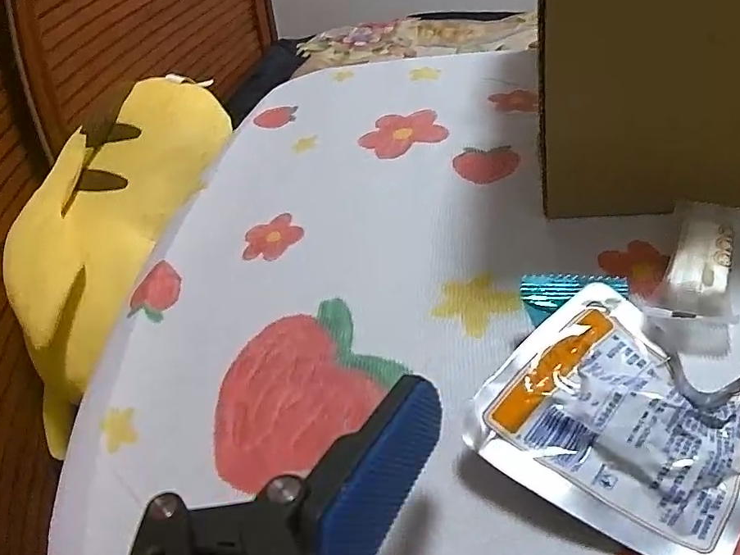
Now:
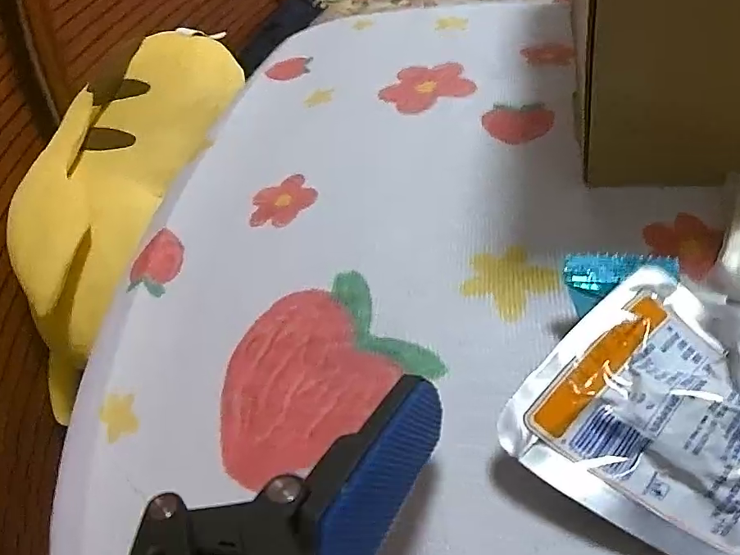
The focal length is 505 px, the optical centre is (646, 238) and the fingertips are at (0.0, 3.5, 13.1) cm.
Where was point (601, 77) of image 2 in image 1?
[553, 122]
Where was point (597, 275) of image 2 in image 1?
[551, 294]
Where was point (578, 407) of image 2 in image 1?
[531, 406]
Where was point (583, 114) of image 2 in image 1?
[540, 154]
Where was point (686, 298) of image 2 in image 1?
[630, 311]
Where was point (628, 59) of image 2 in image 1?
[574, 102]
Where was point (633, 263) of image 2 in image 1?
[583, 282]
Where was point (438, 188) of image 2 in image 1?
[413, 224]
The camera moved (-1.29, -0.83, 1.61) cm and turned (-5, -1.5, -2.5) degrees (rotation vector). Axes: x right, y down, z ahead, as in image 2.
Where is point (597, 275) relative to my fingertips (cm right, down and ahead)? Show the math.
In image 1: (551, 294)
Lens distortion: small
Corrected for the turn = (551, 294) rotated by (5, 1.5, 2.5) degrees = (564, 246)
Parallax in x = 564 - 597 = -33 px
Pixels from centre = 564 - 646 = -82 px
Depth = (focal length · move right - pixels from centre · move ahead) / parallax = (505 · (-1.29) - (-82) · 1.61) / (-33) = (-651.45 - (-132.02)) / (-33) = -519.43 / (-33) = 15.7 cm
Right of the camera = (x - centre x) · depth / focal length = (597 - 646) · 15.7 / 505 = -1.5 cm
Down from the camera = (y - centre y) · depth / focal length = (275 - 238) · 15.7 / 505 = 1.2 cm
From the fingertips = (right, down, depth) - fingertips = (-1.5, 1.2, 15.7) - (0.0, 3.5, 13.1) = (-1.5, -2.3, 2.6) cm
Would closing now pinch that exact spot? no
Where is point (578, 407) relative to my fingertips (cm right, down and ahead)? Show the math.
In image 1: (531, 406)
Lens distortion: small
Corrected for the turn = (531, 406) rotated by (5, 1.5, 2.5) degrees = (541, 353)
Parallax in y = 353 - 407 = -54 px
Pixels from centre = 353 - 238 = 115 px
Depth = (focal length · move down - pixels from centre · move ahead) / parallax = (505 · (-0.83) - 115 · 1.61) / (-54) = (-419.15 - 185.15) / (-54) = -604.3 / (-54) = 11.2 cm
Right of the camera ≈ -1.6 cm
Down from the camera ≈ 3.9 cm
From the fingertips = (right, down, depth) - fingertips = (-1.6, 3.9, 11.2) - (0.0, 3.5, 13.1) = (-1.6, 0.4, -1.9) cm
Would closing now pinch that exact spot? yes
